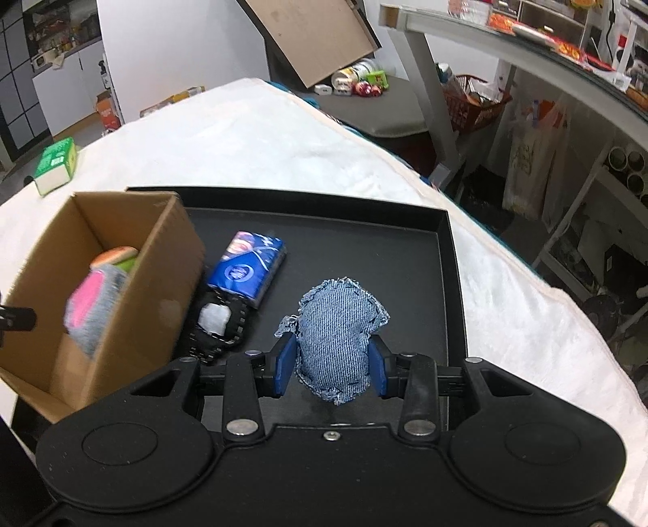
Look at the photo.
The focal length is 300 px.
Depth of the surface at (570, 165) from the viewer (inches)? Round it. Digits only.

16

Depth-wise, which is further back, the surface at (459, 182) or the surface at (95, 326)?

surface at (459, 182)

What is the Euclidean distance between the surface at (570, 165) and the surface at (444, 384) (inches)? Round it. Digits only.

22

